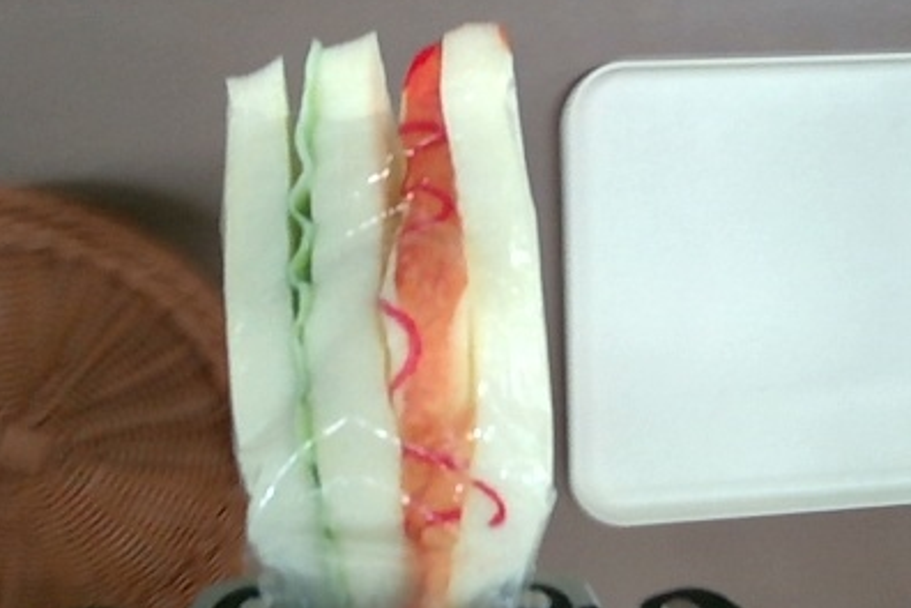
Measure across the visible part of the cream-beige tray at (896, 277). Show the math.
True size ~ 27.2 cm
Edges: (892, 53), (906, 504)
Size in the image = sqrt((906 - 892)**2 + (504 - 53)**2) = 451 px
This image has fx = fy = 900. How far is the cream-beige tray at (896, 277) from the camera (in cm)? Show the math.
Distance = focal length * true size / size in the image = 900 * 27.2 / 451 = 54.3 cm
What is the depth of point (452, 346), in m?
0.13
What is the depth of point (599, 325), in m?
0.51
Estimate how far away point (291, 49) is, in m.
0.46
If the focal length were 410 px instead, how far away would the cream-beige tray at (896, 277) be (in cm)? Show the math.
Distance = focal length * true size / size in the image = 410 * 27.2 / 451 = 24.7 cm
